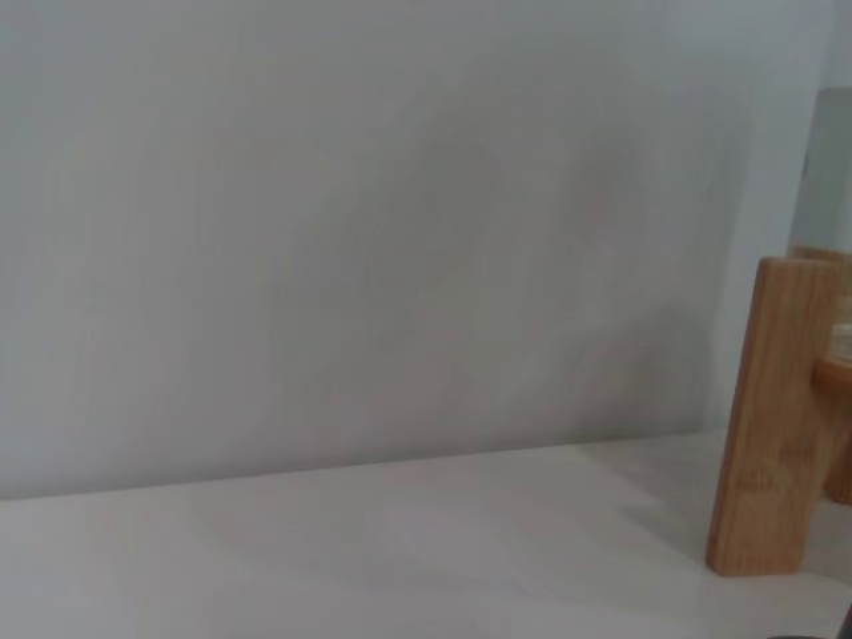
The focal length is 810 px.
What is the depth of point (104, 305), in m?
0.379
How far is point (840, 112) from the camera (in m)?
0.361
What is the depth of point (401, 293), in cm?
45.1
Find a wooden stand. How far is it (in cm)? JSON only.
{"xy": [788, 433], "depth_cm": 35.3}
